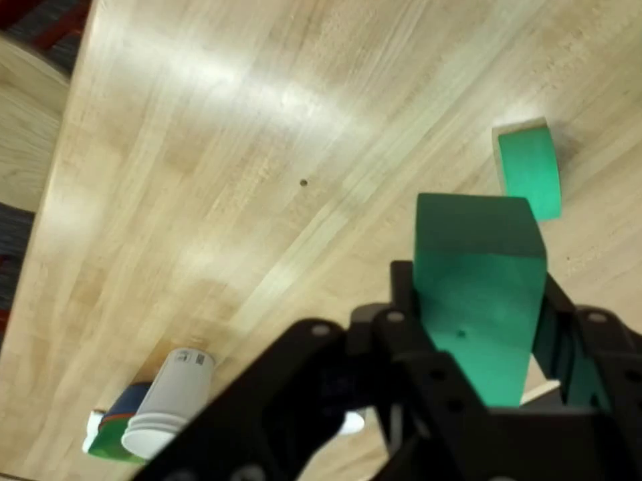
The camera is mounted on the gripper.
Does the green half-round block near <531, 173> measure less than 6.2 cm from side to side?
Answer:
yes
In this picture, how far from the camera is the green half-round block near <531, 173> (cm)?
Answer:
Close to 35.1 cm.
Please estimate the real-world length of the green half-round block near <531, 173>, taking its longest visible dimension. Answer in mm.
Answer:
It measures roughly 74 mm.
